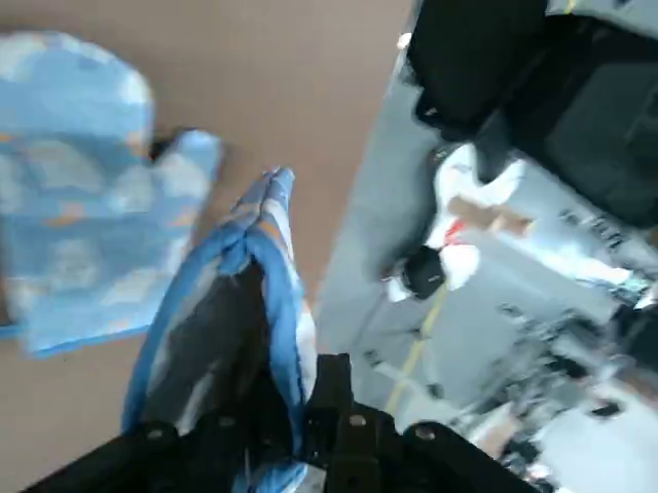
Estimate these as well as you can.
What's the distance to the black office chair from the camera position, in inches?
42.7 inches
